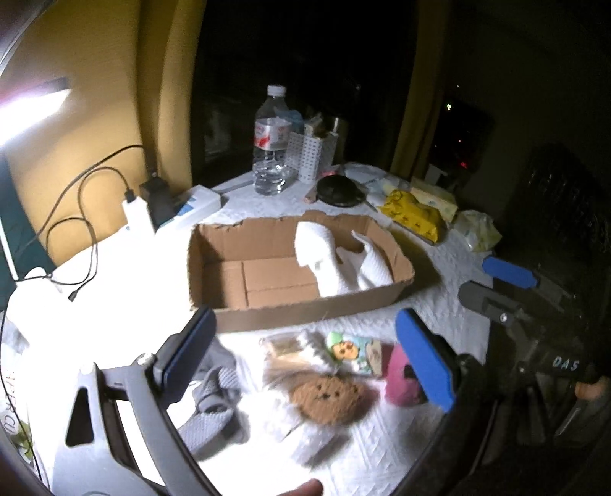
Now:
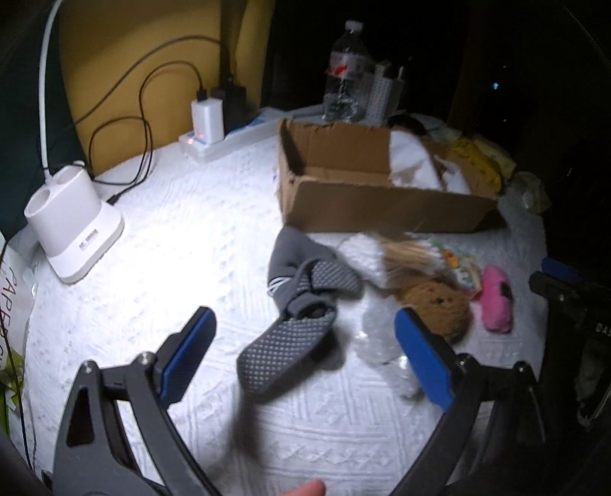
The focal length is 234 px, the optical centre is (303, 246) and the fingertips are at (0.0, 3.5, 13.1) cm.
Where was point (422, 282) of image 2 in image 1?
[312, 379]
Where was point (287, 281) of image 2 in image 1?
[198, 385]
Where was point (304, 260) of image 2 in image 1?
[211, 367]
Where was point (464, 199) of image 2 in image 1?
[367, 293]
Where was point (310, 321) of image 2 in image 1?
[215, 414]
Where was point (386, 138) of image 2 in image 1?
[294, 230]
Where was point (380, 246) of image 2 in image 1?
[267, 359]
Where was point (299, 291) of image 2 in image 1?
[204, 395]
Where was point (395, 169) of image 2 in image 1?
[301, 263]
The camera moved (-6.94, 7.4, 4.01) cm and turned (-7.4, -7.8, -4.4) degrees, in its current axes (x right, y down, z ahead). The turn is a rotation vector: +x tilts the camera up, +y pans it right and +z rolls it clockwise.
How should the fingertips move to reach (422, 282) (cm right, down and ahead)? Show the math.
Match in image 1: (312, 379)
Lens distortion: too large to triangulate
Estimated depth ≈ 17.1 cm
Right of the camera ≈ 9.7 cm
Down from the camera ≈ 2.9 cm
Offset = (right, down, depth) - fingertips = (9.7, 2.9, 17.1) - (0.0, 3.5, 13.1) = (9.7, -0.6, 4.0) cm
Between the fingers? no
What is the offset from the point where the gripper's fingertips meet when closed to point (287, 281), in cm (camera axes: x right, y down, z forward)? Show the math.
Match in image 1: (198, 385)
Lens distortion: too large to triangulate
Estimated depth ≈ 15.9 cm
Right of the camera = (x - centre x) · depth / focal length = (287 - 303) · 15.9 / 234 = -1.1 cm
Down from the camera = (y - centre y) · depth / focal length = (281 - 246) · 15.9 / 234 = 2.4 cm
Offset = (right, down, depth) - fingertips = (-1.1, 2.4, 15.9) - (0.0, 3.5, 13.1) = (-1.1, -1.1, 2.8) cm
Between the fingers? no
